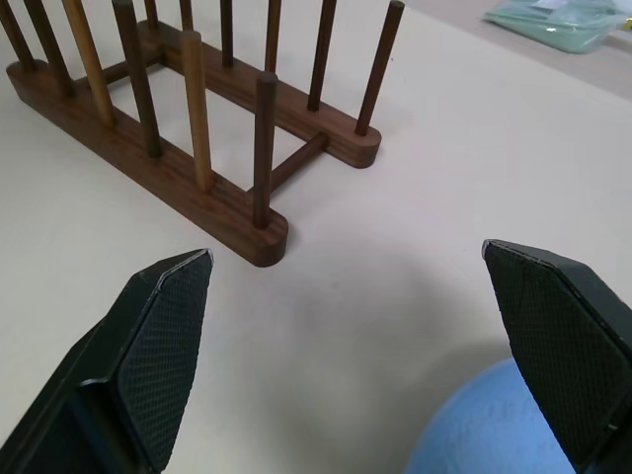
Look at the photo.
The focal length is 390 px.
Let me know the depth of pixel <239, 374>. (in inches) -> 6.4 in
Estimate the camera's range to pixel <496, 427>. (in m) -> 0.152 m
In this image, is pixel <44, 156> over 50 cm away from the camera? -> no
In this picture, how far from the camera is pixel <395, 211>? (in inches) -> 9.2 in
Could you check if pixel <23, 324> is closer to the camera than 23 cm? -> yes
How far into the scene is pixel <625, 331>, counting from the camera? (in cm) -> 6.1 cm
